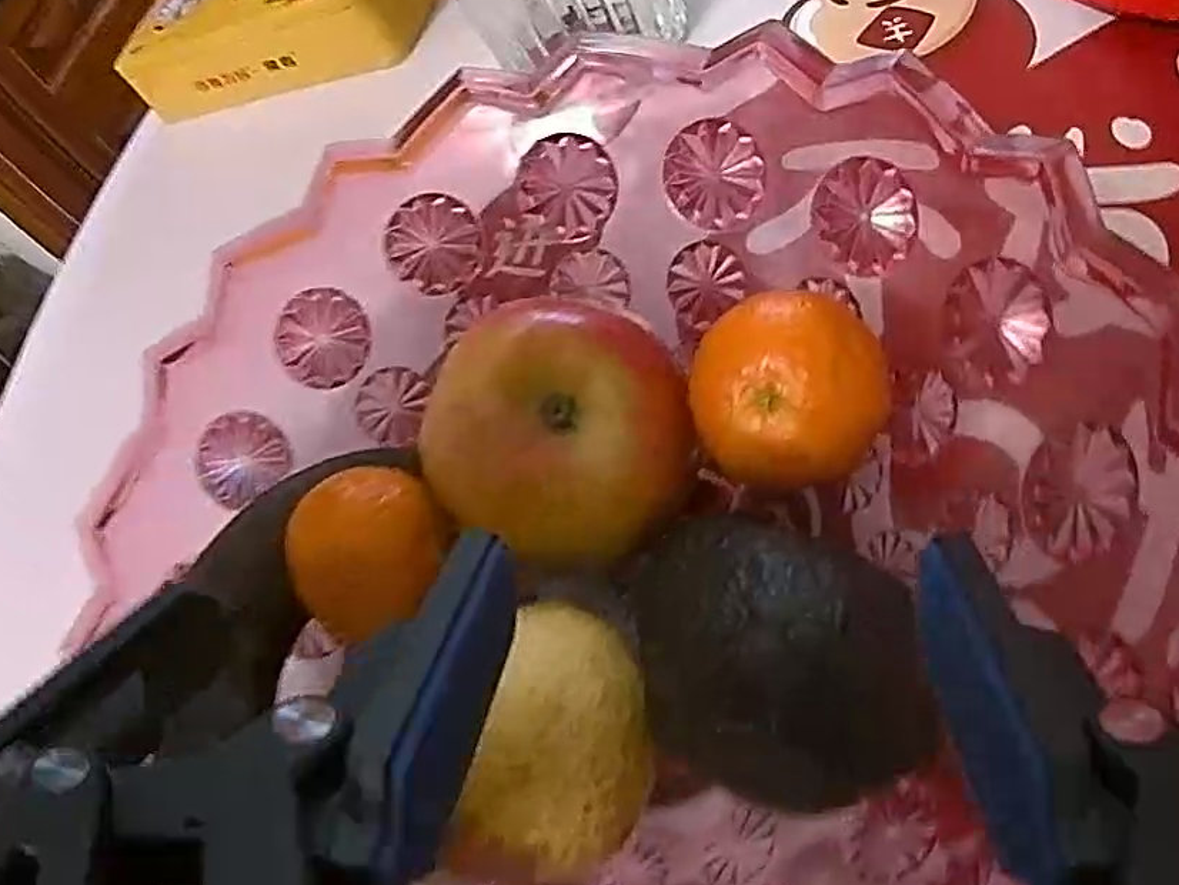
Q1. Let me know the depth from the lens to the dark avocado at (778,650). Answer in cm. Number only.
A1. 15

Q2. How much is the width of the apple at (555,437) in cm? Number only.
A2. 6

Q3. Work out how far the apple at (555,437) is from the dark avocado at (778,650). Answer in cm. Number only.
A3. 7

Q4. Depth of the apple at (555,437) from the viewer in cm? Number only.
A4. 19

